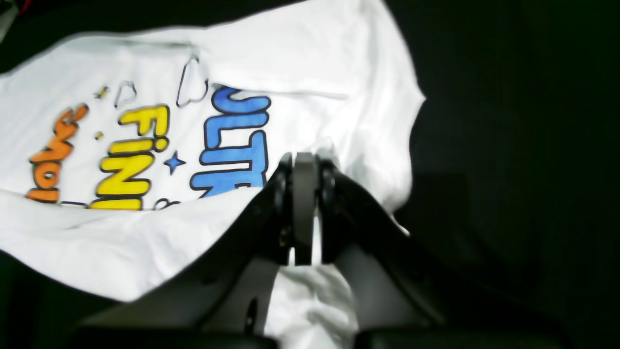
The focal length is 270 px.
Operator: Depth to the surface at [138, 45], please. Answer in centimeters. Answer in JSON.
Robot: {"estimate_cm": 34.5}
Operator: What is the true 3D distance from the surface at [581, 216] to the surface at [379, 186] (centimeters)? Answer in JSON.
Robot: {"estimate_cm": 14.5}
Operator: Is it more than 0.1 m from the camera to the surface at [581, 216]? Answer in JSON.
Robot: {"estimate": true}
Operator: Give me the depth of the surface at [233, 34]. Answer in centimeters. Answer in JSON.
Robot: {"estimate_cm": 30.7}
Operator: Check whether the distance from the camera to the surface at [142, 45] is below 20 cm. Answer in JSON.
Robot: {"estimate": false}
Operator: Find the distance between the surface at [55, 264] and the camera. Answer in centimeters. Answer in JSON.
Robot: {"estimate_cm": 25.2}
